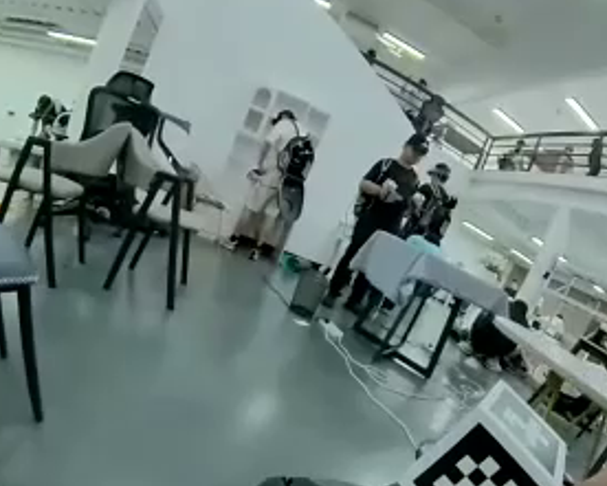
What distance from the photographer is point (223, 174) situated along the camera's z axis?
4.226m

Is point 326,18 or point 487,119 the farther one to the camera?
point 487,119

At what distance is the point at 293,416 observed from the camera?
1.165 m

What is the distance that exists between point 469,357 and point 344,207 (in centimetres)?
258.9

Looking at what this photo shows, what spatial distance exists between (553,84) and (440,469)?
28.969 feet

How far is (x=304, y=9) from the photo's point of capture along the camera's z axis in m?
4.175

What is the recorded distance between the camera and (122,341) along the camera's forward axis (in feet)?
3.845

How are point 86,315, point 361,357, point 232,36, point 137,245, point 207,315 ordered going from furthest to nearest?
point 232,36 → point 137,245 → point 361,357 → point 207,315 → point 86,315

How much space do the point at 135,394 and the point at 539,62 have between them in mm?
9052

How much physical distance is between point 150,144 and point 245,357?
7.514 feet

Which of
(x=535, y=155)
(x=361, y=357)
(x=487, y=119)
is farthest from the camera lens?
(x=487, y=119)

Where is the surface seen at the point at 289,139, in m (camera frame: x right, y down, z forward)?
(-0.145, -1.110, 3.605)

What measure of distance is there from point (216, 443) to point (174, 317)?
2.812ft

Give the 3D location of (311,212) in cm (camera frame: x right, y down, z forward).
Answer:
(10.6, -42.8, 465.9)

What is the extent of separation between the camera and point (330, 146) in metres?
4.540

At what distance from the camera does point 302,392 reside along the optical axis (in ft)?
4.516

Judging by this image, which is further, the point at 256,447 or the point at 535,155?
the point at 535,155

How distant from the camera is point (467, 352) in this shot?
376.5cm

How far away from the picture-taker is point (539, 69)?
6403 millimetres

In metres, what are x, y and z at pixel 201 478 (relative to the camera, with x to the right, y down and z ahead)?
(-0.269, 0.609, 0.707)

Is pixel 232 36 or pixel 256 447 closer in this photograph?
pixel 256 447

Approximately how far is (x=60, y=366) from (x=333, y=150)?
13.782 ft

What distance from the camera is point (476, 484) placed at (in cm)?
14.6
